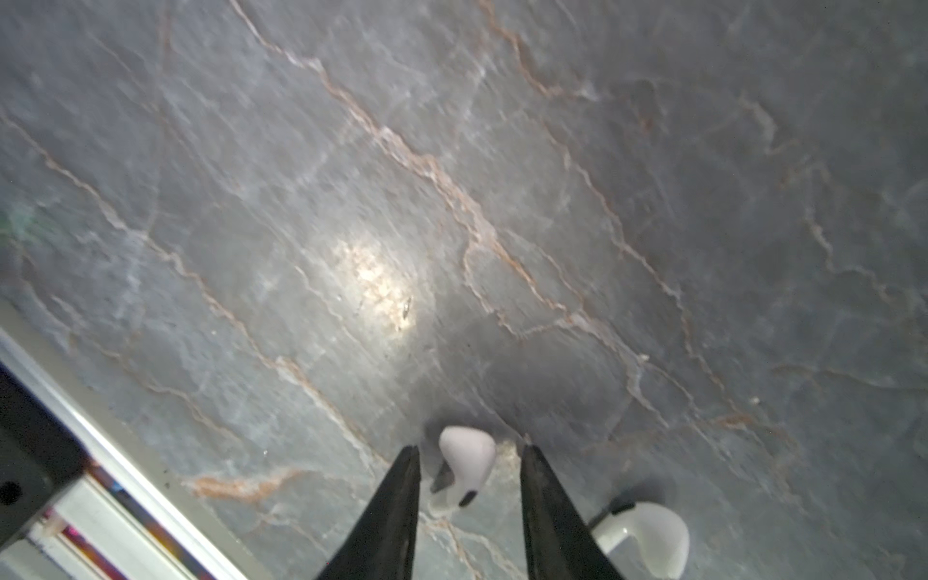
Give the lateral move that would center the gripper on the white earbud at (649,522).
right by 2.1 inches

